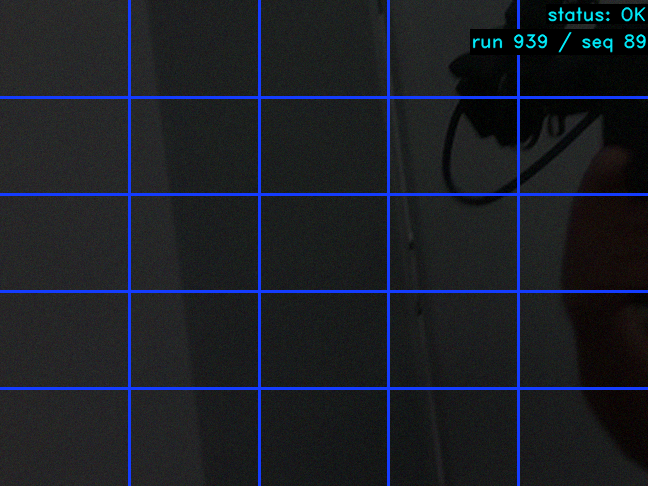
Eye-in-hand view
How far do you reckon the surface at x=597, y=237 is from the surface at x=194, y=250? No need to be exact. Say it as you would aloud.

sixty-eight centimetres

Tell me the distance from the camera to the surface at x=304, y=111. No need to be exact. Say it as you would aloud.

one hundred thirty-seven centimetres

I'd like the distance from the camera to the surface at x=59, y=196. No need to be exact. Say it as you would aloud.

eighty centimetres

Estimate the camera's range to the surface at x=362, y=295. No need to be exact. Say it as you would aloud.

one hundred thirty-three centimetres

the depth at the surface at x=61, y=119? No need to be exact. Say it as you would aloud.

eighty centimetres

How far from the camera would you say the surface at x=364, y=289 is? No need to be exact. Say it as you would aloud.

one hundred thirty-three centimetres

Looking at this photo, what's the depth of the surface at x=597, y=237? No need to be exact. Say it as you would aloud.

seventy-nine centimetres

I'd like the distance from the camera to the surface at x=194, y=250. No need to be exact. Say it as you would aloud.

one hundred forty centimetres

